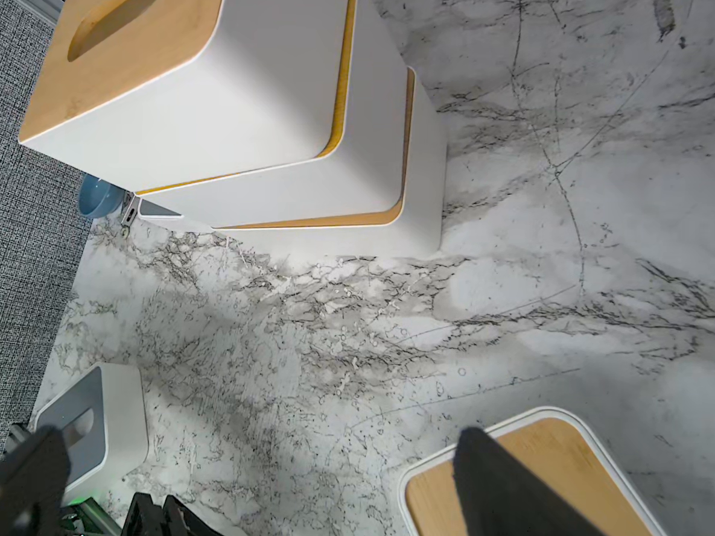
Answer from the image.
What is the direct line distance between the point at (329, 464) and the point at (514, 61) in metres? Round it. 0.38
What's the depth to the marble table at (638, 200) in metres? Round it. 0.34
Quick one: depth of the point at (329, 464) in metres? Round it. 0.39
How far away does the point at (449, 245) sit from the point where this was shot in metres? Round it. 0.39
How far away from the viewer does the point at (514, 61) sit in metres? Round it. 0.40
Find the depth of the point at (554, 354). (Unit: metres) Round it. 0.34
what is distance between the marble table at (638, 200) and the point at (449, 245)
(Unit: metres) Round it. 0.13
